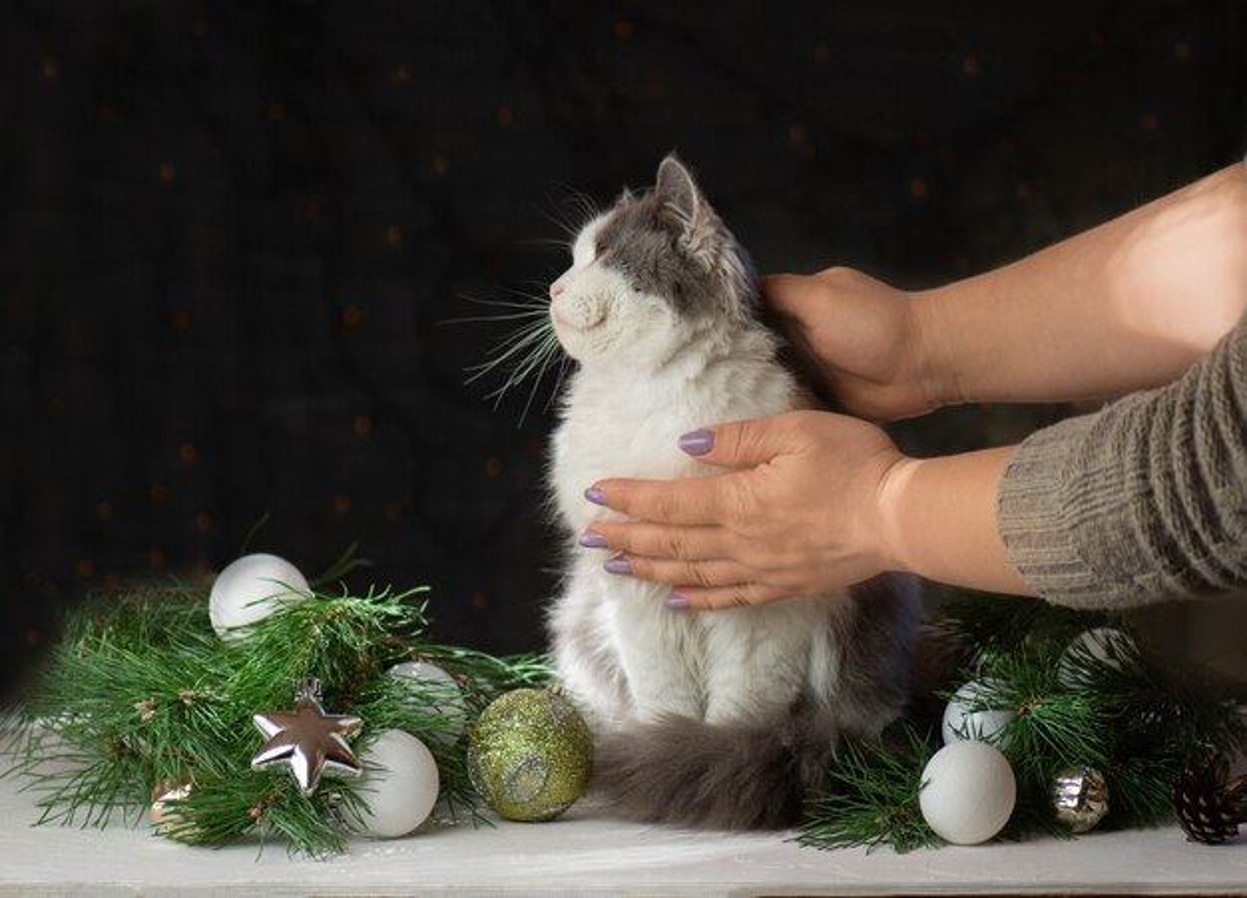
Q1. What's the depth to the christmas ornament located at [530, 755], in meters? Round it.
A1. Looking through the camera, the christmas ornament located at [530, 755] is about 1.4 meters away.

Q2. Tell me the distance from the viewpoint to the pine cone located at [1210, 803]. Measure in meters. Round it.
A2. The pine cone located at [1210, 803] is at a depth of 1.4 meters.

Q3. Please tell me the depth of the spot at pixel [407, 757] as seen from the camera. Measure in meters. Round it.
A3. The spot at pixel [407, 757] appears at a camera distance of 1.4 meters.

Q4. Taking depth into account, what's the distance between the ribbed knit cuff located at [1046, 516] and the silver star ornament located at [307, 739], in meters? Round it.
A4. The distance separating the ribbed knit cuff located at [1046, 516] and the silver star ornament located at [307, 739] is roughly 0.4 meters.

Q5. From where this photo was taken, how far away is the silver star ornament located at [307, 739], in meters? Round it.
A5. The silver star ornament located at [307, 739] sits 1.3 meters from the camera.

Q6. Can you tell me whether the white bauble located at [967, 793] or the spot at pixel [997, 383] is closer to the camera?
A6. From the camera's viewpoint, the closer of the white bauble located at [967, 793] and the spot at pixel [997, 383] is the white bauble located at [967, 793].

